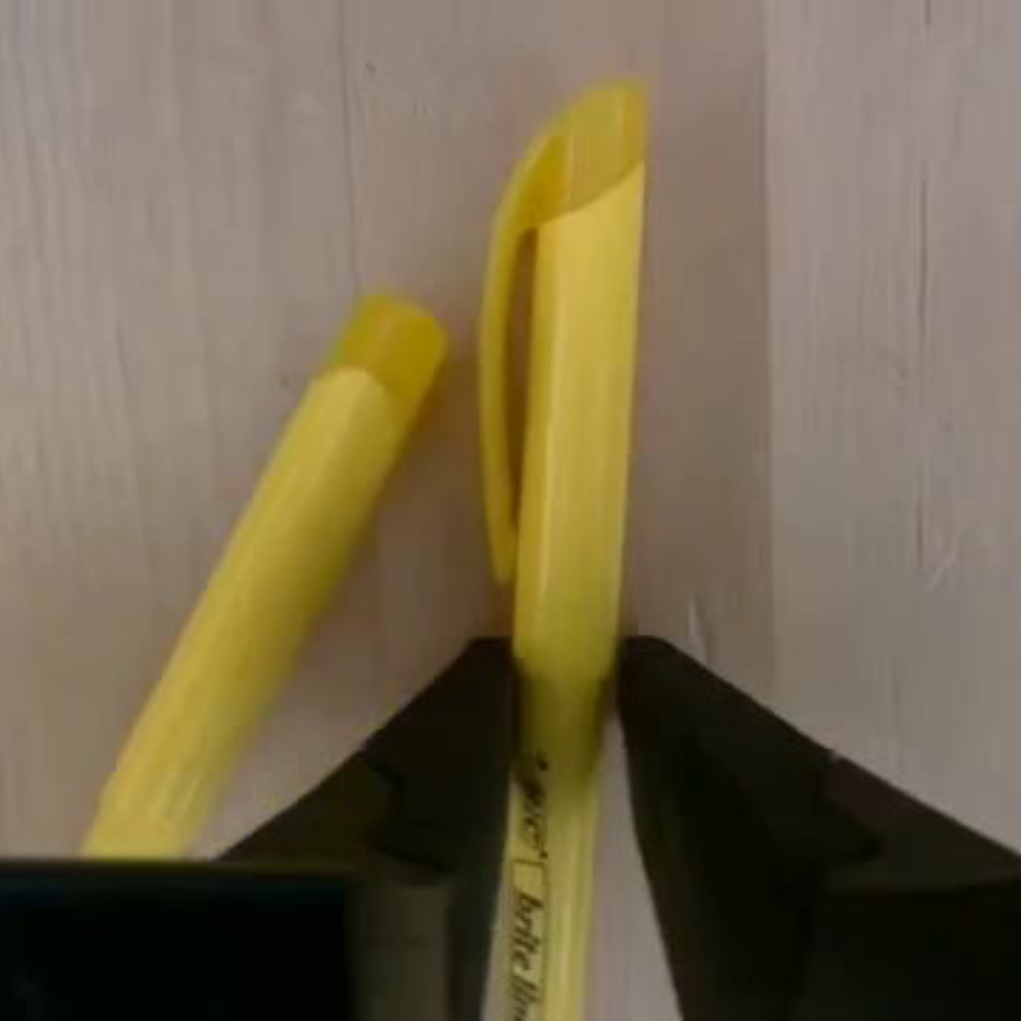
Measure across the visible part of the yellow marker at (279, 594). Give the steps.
Actual size: about 1.1 cm
Endpoints: (219, 564), (318, 614)
Size in the image = sqrt((318 - 219)^2 + (614 - 564)^2) = 111 px
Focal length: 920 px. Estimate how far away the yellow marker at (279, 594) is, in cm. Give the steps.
Depth = focal length * actual size / size in the image = 920 * 1.1 / 111 = 9.1 cm
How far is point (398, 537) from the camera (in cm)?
9.5
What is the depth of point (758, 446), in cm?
9.9
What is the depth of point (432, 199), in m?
0.096
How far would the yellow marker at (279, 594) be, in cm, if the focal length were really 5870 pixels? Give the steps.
Depth = focal length * actual size / size in the image = 5870 * 1.1 / 111 = 58.2 cm
